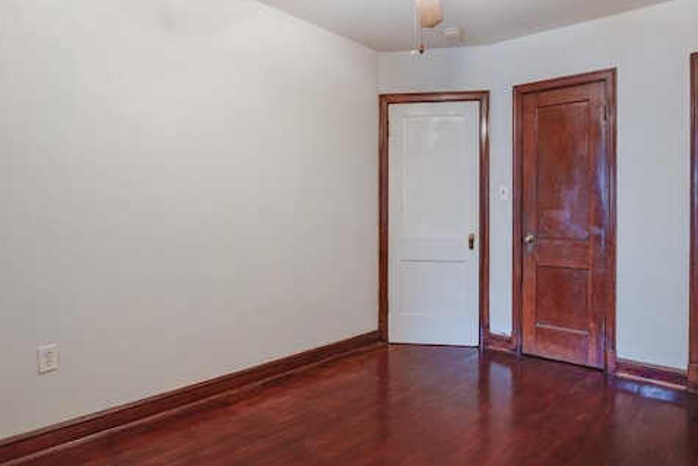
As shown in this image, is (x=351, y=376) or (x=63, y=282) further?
(x=351, y=376)

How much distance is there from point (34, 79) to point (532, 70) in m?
3.17

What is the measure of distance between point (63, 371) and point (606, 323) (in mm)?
3263

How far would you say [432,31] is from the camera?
350cm

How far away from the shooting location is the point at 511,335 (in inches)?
150

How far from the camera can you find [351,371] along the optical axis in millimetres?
3500

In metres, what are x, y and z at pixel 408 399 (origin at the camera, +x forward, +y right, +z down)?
(2.98, 0.37, 1.00)

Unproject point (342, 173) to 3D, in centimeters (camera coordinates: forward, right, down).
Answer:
(383, -4, -47)

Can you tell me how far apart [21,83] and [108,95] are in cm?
37

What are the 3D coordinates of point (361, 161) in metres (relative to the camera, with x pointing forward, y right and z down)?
(3.98, 0.11, -0.59)

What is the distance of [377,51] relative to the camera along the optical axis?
404 centimetres

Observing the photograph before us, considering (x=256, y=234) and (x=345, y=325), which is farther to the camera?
(x=345, y=325)

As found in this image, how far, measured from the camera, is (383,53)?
4052mm

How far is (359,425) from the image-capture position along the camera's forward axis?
2.65 meters

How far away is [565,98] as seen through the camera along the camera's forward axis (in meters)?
3.43

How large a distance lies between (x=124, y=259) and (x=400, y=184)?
2.23 metres

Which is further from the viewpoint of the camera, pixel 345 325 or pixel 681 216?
pixel 345 325

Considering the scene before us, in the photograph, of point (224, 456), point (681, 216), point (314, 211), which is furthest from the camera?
point (314, 211)

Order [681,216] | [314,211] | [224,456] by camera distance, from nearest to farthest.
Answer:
[224,456], [681,216], [314,211]

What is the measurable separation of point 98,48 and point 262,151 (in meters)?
1.08

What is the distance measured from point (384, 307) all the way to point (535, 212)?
4.83ft

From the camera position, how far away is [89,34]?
8.08 feet

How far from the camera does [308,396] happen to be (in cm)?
308
